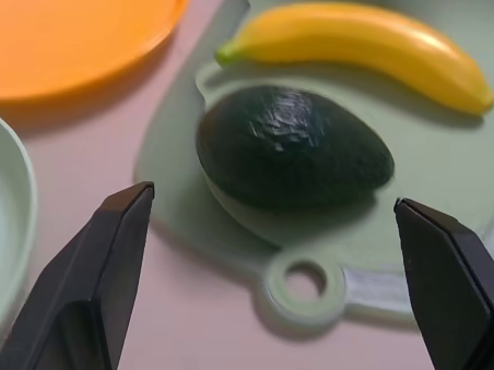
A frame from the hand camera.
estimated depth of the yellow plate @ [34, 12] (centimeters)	32
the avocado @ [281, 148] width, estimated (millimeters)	53
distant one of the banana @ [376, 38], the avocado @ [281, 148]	banana
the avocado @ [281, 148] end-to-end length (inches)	3
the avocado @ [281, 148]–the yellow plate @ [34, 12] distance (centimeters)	25
